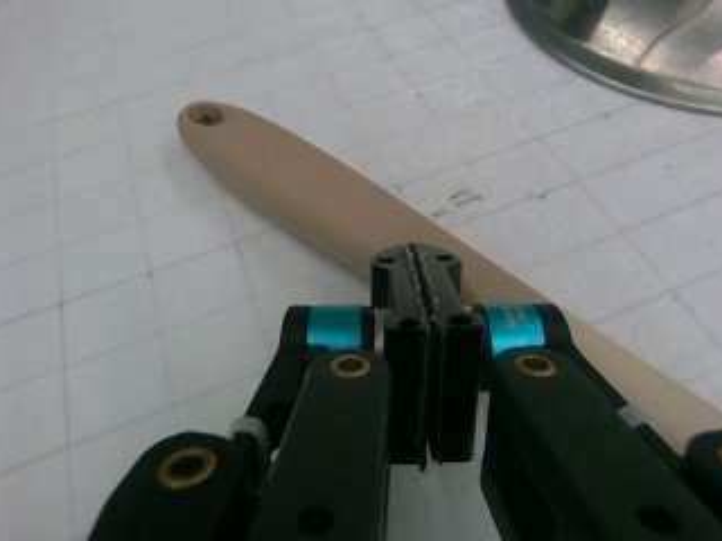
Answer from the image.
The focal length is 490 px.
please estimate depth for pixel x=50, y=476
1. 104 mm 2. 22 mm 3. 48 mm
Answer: 1. 104 mm
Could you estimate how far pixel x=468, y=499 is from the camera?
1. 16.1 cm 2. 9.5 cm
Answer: 2. 9.5 cm
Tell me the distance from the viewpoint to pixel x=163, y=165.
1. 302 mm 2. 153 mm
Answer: 2. 153 mm
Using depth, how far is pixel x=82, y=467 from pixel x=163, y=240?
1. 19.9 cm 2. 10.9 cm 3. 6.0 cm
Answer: 3. 6.0 cm
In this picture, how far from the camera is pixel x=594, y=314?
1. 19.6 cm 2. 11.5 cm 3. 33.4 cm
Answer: 2. 11.5 cm
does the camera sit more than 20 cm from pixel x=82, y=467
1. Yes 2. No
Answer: 2. No
